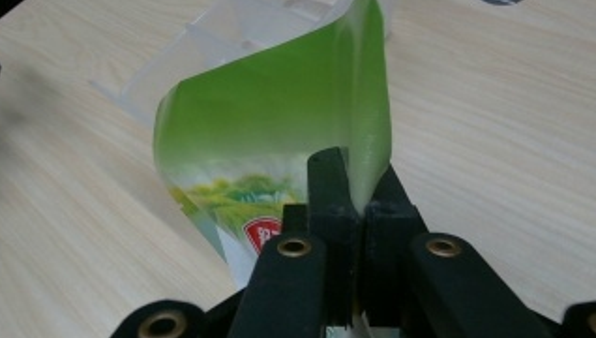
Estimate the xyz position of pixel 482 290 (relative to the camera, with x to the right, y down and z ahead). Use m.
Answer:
(0.027, 0.018, 0.060)

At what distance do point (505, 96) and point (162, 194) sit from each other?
0.286m

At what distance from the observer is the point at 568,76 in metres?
0.308

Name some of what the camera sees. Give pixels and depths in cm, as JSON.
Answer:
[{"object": "pouch", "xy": [287, 134], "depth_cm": 14.2}, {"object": "box", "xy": [278, 8], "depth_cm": 35.0}]

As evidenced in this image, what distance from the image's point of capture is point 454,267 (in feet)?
0.214

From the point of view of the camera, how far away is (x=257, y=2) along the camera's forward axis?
35.5cm

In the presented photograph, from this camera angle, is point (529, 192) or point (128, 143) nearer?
point (529, 192)

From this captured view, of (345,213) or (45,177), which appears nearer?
(345,213)

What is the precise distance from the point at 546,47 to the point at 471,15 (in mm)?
71

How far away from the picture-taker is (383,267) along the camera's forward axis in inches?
3.11

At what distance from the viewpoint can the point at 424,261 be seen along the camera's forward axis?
6.7cm

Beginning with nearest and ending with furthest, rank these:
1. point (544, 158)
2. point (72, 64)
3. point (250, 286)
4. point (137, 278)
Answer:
point (250, 286) < point (544, 158) < point (137, 278) < point (72, 64)

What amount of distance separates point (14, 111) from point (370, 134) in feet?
1.577

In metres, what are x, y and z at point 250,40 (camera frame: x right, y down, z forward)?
(-0.047, -0.127, 0.402)

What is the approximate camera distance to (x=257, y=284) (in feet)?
0.206

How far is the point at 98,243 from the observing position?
0.330 meters

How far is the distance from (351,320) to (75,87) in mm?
448

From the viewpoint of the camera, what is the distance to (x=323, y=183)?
9.0 cm
